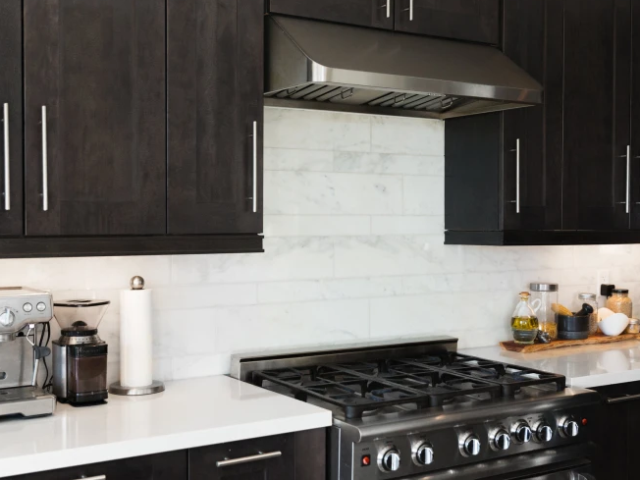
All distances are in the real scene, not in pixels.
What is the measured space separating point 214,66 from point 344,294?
3.64 ft

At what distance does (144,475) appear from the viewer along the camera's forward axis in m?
2.13

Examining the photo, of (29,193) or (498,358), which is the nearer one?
(29,193)

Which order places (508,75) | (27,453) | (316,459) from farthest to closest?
(508,75) → (316,459) → (27,453)

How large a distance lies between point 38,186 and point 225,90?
0.64 m

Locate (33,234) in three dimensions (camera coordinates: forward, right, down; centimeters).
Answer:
(226, -77, -2)

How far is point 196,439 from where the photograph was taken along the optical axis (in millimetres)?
2187

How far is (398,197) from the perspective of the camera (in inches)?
133

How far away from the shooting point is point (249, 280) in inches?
120

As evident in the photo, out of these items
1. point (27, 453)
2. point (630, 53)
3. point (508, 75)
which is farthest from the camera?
point (630, 53)

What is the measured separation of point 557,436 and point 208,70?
164 cm

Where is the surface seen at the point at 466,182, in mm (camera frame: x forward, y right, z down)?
(3406, 603, -238)

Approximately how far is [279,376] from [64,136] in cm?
112

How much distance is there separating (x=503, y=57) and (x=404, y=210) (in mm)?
721

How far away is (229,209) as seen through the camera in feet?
8.48

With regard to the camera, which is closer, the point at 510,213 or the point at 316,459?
the point at 316,459

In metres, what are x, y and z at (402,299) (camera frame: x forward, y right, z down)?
(3.41, 0.34, 0.25)

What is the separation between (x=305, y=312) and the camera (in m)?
3.17

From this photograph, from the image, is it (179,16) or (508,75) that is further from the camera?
(508,75)

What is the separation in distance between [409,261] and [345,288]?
1.11 ft

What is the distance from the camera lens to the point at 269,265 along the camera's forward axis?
121 inches

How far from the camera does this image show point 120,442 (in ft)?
6.80

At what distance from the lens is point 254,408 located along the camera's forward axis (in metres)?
2.44
